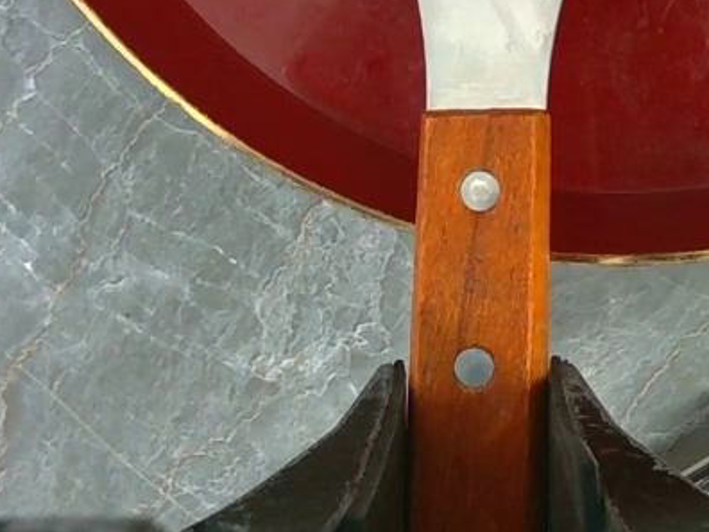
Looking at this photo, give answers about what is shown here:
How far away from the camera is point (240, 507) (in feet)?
0.279

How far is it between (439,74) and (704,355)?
108mm

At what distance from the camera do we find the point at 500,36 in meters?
0.136

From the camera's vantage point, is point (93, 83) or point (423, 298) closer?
point (423, 298)

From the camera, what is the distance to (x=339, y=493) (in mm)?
87

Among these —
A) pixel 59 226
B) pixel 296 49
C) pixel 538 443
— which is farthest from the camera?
pixel 59 226

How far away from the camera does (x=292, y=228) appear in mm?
221

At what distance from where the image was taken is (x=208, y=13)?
7.69 inches

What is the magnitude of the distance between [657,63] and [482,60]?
54mm

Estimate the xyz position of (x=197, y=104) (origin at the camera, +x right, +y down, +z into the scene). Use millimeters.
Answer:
(-34, -36, 185)

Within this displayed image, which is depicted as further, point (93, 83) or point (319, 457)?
point (93, 83)

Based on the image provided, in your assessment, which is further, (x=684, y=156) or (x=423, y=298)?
(x=684, y=156)

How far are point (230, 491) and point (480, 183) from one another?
16.9cm

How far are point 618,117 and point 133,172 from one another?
0.448ft

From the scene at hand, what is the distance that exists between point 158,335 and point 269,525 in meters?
0.180

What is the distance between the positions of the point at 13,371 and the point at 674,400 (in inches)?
8.26

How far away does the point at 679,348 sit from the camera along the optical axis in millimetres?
193

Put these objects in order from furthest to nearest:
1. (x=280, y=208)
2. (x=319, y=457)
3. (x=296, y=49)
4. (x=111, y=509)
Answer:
(x=111, y=509) → (x=280, y=208) → (x=296, y=49) → (x=319, y=457)

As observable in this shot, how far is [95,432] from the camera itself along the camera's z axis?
272 millimetres

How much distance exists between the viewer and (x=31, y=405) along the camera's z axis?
27.7cm

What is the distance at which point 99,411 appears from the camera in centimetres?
26.8

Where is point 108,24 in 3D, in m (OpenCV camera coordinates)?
(-0.054, -0.054, 0.186)

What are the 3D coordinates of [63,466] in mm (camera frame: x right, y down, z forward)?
(-97, 68, 282)
